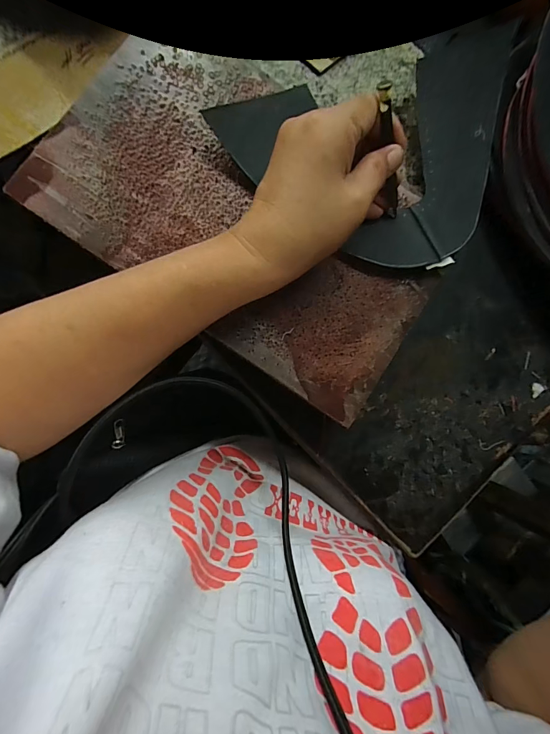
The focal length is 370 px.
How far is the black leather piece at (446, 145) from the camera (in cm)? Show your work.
Edges: (208, 127), (519, 24)
Actual span across the line of sight ≈ 24.2 cm
Span in the image = sqrt((519 - 208)^2 + (127 - 24)^2) = 328 px
Distance from the camera = focal length * actual span / span in the image = 370 * 24.2 / 328 = 27.3 cm
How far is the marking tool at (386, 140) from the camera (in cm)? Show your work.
Edges: (385, 81), (392, 218)
Actual span across the line of sight ≈ 8.9 cm
Span in the image = sqrt((392 - 385)^2 + (218 - 81)^2) = 137 px
Distance from the camera = focal length * actual span / span in the image = 370 * 8.9 / 137 = 24.0 cm
